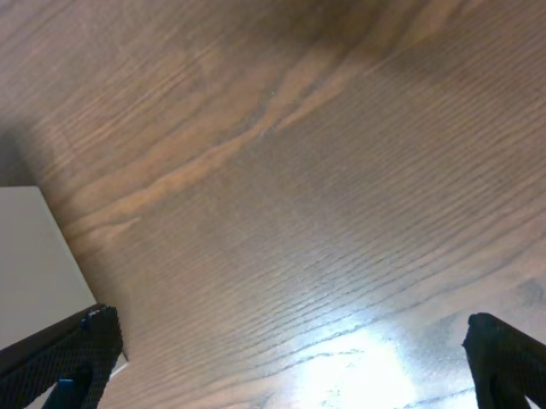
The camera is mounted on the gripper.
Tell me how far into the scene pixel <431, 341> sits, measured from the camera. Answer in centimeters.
26.4cm

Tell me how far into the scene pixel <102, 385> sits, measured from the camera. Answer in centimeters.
9.3cm

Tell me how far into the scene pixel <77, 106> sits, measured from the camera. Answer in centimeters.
33.3cm

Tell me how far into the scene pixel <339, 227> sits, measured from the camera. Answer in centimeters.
27.7cm

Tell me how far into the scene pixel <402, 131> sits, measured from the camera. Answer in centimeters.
26.0cm

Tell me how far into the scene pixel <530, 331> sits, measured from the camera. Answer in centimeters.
24.6cm

